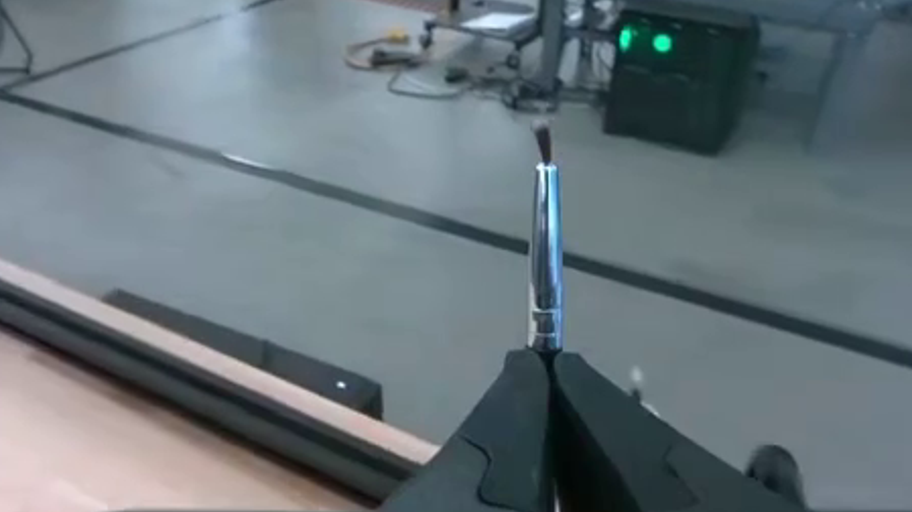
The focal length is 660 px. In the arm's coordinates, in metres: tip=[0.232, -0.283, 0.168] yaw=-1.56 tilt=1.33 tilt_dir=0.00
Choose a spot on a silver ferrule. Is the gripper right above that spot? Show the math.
Silver ferrule: pixel (551, 338)
Spot straight below the gripper: below the image
Gap right in the image ≈ 0.000 m
Gap up in the image ≈ 0.004 m
Image right, in the arm's axes = (cos(yaw), sin(yaw)) = (cos(-1.56), sin(-1.56)) = (0.011, -1.000)
Image up, in the arm's axes = (-sin(yaw), cos(yaw)) = (1.000, 0.011)
Move = gap right * image right + gap up * image up = 0.000 * (0.011, -1.000) + 0.004 * (1.000, 0.011) = (0.004, 0.000) m
New position = tip + move = (0.232, -0.283) + (0.004, 0.000) = (0.236, -0.283) m
Length of the move = sqrt(0.004^2 + 0.000^2) = 0.004 m
Lined up (within 0.02 m)? 0.004 < 0.02, so yes
